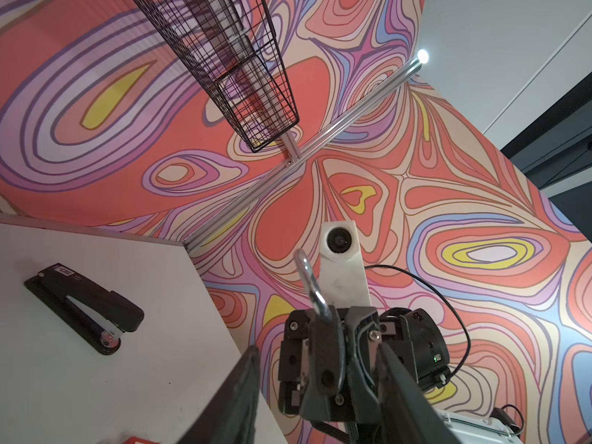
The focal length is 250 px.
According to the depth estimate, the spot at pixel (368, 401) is 14 centimetres from the camera.
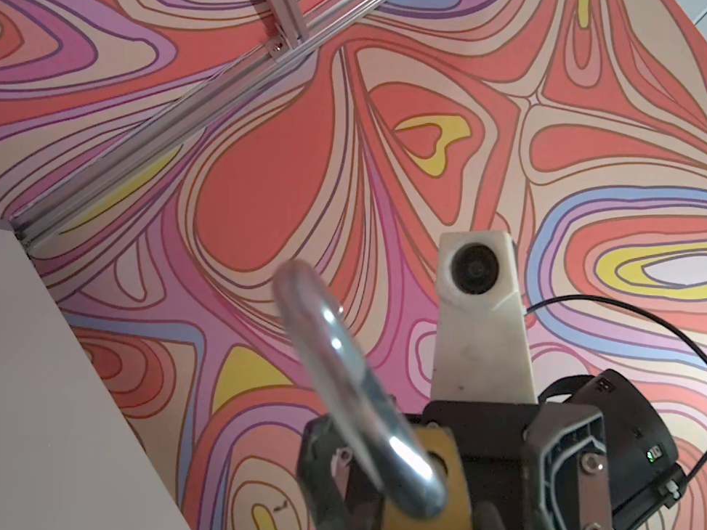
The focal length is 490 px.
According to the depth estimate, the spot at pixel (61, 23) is 53 centimetres from the camera.
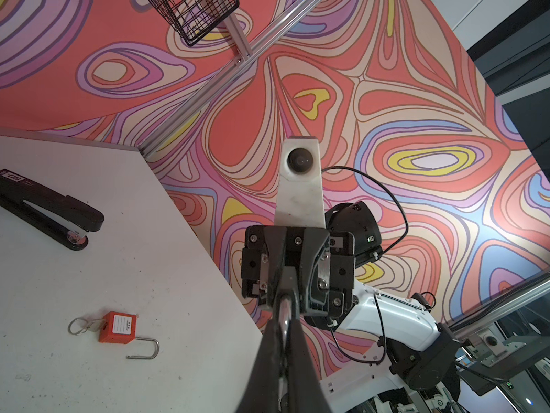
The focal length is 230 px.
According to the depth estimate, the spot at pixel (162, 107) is 70 centimetres from the camera.
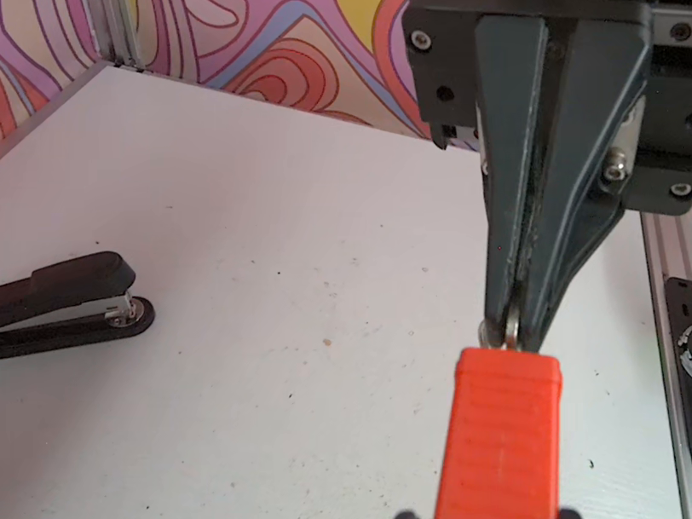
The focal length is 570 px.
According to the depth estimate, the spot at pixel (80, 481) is 47 centimetres from the camera.
